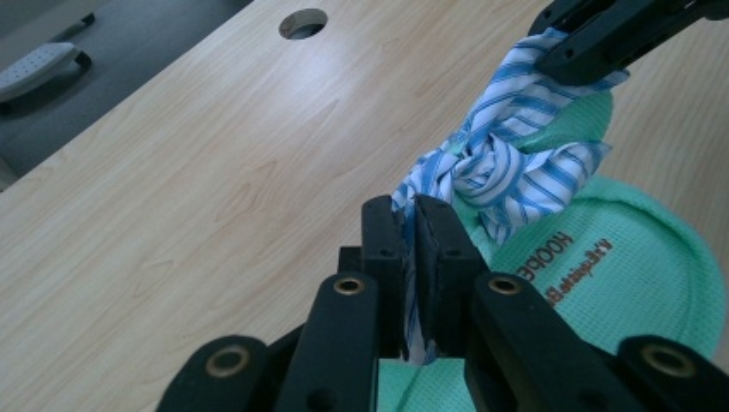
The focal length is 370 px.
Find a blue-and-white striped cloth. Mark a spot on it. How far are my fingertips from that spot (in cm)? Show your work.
Where the fingertips would meet: at (396, 230), depth ≈ 11.4 cm
Blue-and-white striped cloth: at (520, 186), depth ≈ 14.4 cm
Ahead = object depth − fingertip depth = 14.4 − 11.4 = 3.0 cm
Right of the fingertips ≈ 5.0 cm
Down from the fingertips ≈ -1.5 cm
Distance = √(ahead² + right² + down²) = √(3.0² + 5.0² + (-1.5)²) = 6.0 cm
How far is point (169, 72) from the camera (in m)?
0.360
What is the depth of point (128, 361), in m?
0.221
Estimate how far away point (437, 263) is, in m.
0.076
